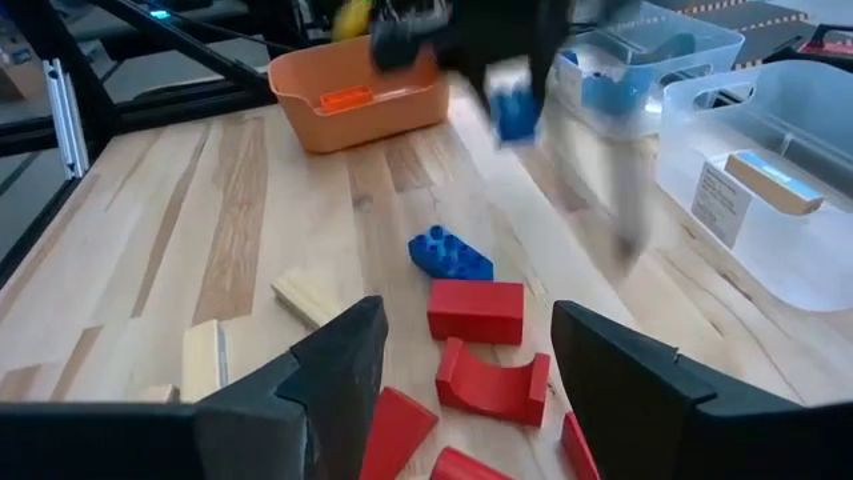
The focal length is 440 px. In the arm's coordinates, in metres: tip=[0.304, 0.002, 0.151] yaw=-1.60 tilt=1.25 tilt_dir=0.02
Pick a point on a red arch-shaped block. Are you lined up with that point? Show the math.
Red arch-shaped block: pixel (493, 391)
Going straight down, the gripper lands: below the image
Gap right in the image ≈ 0.004 m
Gap up in the image ≈ 0.070 m
Image right, in the arm's axes = (cos(yaw), sin(yaw)) = (cos(-1.60), sin(-1.60)) = (-0.029, -1.000)
Image up, in the arm's axes = (-sin(yaw), cos(yaw)) = (1.000, -0.029)
Move = gap right * image right + gap up * image up = 0.004 * (-0.029, -1.000) + 0.070 * (1.000, -0.029) = (0.070, -0.006) m
Target = tip + move = (0.304, 0.002) + (0.070, -0.006) = (0.374, -0.004) m
Length of the move = sqrt(0.070^2 + (-0.006)^2) = 0.070 m
Lined up (within 0.02 m)? 0.070 >= 0.02, so no
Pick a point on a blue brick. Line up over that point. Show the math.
Blue brick: pixel (445, 258)
Going straight down, the gripper lands: below the image
Gap right in the image ≈ -0.020 m
Gap up in the image ≈ 0.172 m
Image right, in the arm's axes = (cos(yaw), sin(yaw)) = (cos(-1.60), sin(-1.60)) = (-0.029, -1.000)
Image up, in the arm's axes = (-sin(yaw), cos(yaw)) = (1.000, -0.029)
Move = gap right * image right + gap up * image up = -0.020 * (-0.029, -1.000) + 0.172 * (1.000, -0.029) = (0.173, 0.015) m
Target = tip + move = (0.304, 0.002) + (0.173, 0.015) = (0.477, 0.017) m
Length of the move = sqrt(0.173^2 + 0.015^2) = 0.174 m
Lined up already (within 0.02 m)? 0.174 >= 0.02, so no
